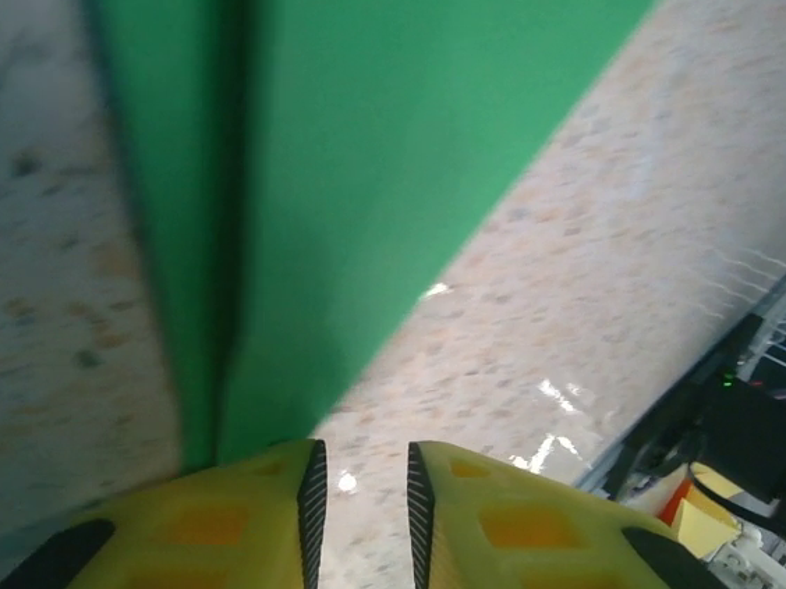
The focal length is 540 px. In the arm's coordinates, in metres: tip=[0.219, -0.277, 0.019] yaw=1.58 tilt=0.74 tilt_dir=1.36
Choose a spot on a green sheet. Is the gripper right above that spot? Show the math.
Green sheet: at (420, 63)
Spot straight below the gripper: (331, 429)
Offset right in the picture ~ 0.018 m
Offset up in the picture ~ 0.062 m
Picture right, in the arm's axes = (cos(yaw), sin(yaw)) = (cos(1.58), sin(1.58)) = (-0.009, 1.000)
Picture up, in the arm's axes = (-sin(yaw), cos(yaw)) = (-1.000, -0.009)
Move = offset right * picture right + offset up * picture up = 0.018 * (-0.009, 1.000) + 0.062 * (-1.000, -0.009) = (-0.062, 0.017) m
New position = tip + move = (0.219, -0.277) + (-0.062, 0.017) = (0.157, -0.260) m
Distance to move = sqrt((-0.062)**2 + 0.017**2) = 0.064 m
Lined up (within 0.02 m)? 0.064 >= 0.02, so no
